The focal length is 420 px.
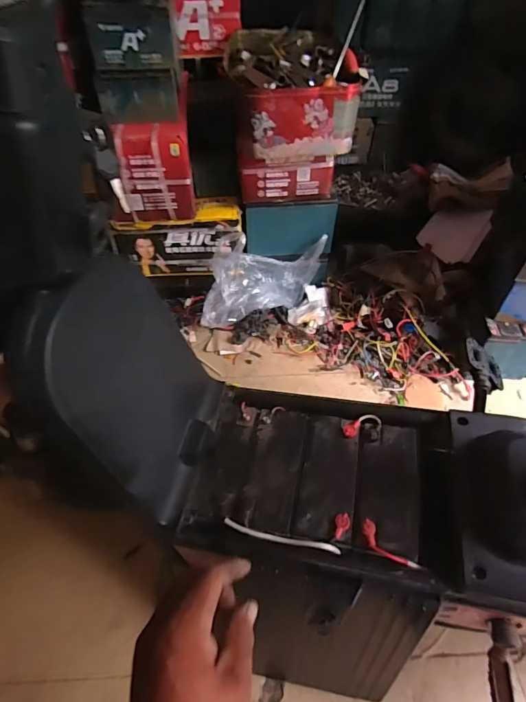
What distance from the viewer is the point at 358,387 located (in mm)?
1055

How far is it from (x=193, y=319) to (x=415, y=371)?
60.7 centimetres

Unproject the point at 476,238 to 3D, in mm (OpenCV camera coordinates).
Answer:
(526, -276, 1036)

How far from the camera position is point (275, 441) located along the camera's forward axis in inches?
23.83

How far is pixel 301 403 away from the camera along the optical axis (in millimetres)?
645

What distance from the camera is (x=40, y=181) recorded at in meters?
0.296

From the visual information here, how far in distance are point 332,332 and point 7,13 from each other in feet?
3.214

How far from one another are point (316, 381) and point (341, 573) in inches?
23.94

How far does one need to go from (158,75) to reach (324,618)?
0.962 m

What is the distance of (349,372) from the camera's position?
1086mm

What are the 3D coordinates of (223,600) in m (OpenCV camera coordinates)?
(-0.034, 0.213, 0.360)

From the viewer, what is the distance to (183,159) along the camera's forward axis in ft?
2.956

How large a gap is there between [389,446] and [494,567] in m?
0.179

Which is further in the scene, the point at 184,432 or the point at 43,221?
the point at 184,432

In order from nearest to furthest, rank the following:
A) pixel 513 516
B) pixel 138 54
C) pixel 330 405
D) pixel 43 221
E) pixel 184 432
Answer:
pixel 43 221 → pixel 513 516 → pixel 184 432 → pixel 330 405 → pixel 138 54

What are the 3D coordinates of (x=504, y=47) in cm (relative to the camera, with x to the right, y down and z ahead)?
(64.3, -80.7, 112.2)

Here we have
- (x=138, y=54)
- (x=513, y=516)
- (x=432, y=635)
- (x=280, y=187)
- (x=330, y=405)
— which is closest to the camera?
(x=513, y=516)

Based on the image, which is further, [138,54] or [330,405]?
[138,54]

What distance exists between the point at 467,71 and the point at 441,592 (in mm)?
1302

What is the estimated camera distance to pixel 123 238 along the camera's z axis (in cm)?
113.1

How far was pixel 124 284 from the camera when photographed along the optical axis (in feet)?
1.556

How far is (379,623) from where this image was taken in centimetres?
64.0

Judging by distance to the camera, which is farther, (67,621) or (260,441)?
(67,621)
